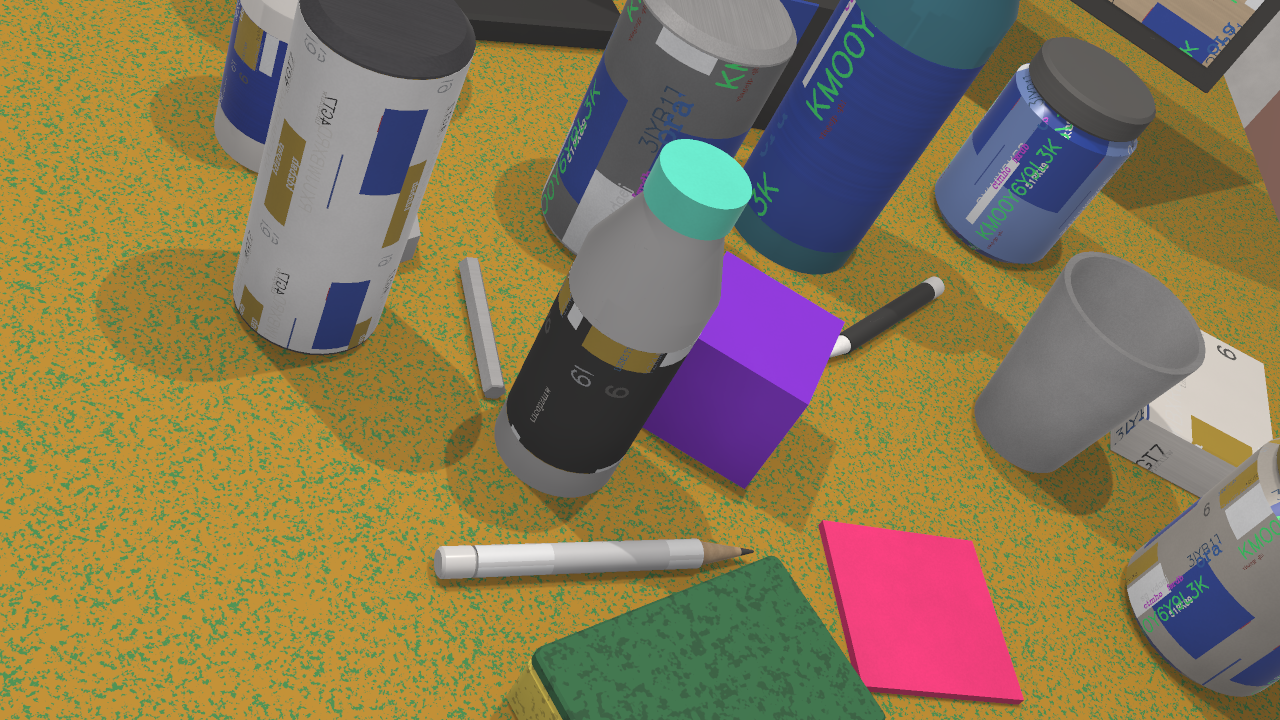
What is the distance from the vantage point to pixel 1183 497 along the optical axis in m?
0.597

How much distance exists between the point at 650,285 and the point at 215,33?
274 millimetres

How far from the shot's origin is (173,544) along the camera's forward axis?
387 millimetres

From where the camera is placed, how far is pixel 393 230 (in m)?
0.417

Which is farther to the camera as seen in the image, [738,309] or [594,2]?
[594,2]

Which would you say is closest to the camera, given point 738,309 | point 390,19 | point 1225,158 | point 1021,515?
point 390,19

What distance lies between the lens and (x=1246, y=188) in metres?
0.842

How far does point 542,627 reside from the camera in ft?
1.372

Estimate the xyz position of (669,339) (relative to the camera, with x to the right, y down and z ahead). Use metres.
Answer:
(0.009, -0.006, 0.398)

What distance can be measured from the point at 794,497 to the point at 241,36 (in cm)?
27.2

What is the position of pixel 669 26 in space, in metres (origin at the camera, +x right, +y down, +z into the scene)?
(0.011, -0.121, 0.462)

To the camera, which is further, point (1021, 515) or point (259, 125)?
point (1021, 515)

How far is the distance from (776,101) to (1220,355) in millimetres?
257

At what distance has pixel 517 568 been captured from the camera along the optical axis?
420 millimetres

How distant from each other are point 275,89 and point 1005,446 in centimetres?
33.9

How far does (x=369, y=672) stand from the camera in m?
0.385

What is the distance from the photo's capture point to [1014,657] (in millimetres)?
490
